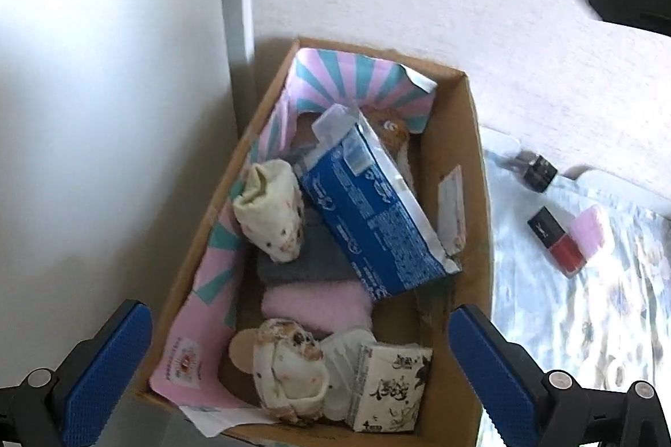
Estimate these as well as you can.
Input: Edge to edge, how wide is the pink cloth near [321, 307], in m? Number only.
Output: 0.037
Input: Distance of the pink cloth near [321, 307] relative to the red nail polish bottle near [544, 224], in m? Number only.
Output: 0.262
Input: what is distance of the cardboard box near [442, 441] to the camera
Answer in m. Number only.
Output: 0.170
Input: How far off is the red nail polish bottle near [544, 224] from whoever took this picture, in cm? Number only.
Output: 31.1
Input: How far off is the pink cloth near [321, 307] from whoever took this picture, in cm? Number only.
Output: 24.8
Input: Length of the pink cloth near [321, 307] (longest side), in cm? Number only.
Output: 8.0
